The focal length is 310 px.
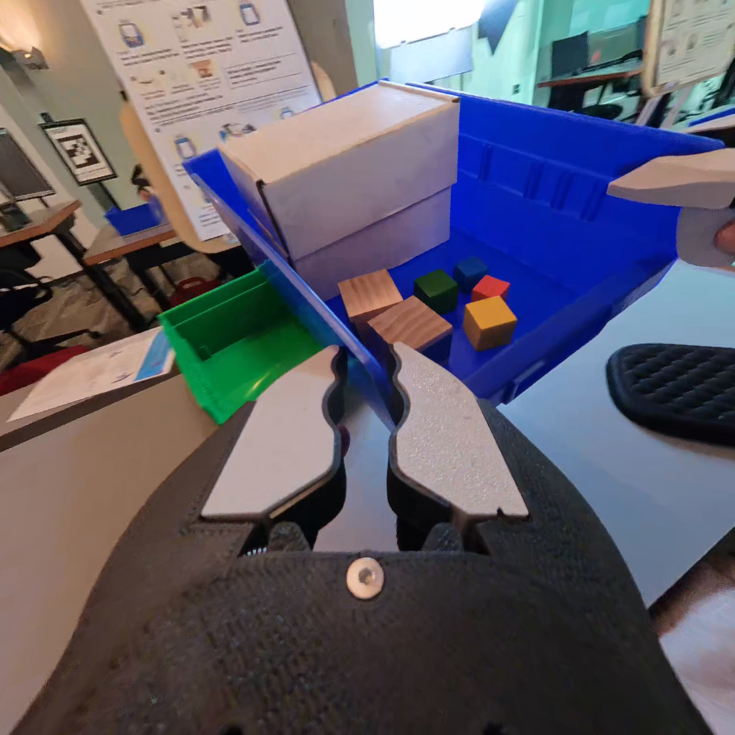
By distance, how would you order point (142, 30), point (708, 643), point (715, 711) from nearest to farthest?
point (715, 711), point (708, 643), point (142, 30)

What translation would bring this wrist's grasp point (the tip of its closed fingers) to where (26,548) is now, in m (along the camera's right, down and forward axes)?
(-0.383, 0.212, 0.202)

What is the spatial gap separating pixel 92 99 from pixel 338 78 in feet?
11.07

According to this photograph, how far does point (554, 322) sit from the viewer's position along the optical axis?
0.506 feet

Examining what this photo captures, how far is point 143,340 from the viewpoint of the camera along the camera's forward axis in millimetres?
661

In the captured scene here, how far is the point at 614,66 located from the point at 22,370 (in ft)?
14.96

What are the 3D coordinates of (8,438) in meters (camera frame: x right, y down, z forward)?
(-0.583, 0.115, 0.501)

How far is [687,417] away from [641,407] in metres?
0.03

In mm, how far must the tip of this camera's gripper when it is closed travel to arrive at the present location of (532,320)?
149

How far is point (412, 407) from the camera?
0.299 feet

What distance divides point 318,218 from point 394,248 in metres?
0.08

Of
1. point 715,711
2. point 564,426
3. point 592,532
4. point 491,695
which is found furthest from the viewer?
point 564,426

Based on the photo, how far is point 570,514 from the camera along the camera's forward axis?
6.3cm

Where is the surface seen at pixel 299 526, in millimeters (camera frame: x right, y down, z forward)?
(-15, 36, 69)

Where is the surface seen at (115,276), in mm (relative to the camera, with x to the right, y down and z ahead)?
(-2745, -996, 3363)

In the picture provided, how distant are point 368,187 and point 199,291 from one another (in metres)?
2.14

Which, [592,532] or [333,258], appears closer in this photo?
[592,532]

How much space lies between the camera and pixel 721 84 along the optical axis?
3.39 m

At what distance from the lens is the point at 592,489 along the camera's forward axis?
0.28m

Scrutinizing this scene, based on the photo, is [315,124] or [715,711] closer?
[715,711]

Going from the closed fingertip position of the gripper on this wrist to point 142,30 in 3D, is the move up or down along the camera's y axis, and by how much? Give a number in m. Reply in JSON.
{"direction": "up", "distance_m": 0.484}

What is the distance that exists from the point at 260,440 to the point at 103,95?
6.62 meters

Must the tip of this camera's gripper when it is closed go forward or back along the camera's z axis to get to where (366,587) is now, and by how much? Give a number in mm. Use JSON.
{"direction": "back", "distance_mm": 92}

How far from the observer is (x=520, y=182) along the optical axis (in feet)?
0.77

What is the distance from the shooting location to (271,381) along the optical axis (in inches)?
18.85

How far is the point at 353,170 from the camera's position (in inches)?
8.14

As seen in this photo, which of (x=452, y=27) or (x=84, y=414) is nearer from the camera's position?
(x=84, y=414)
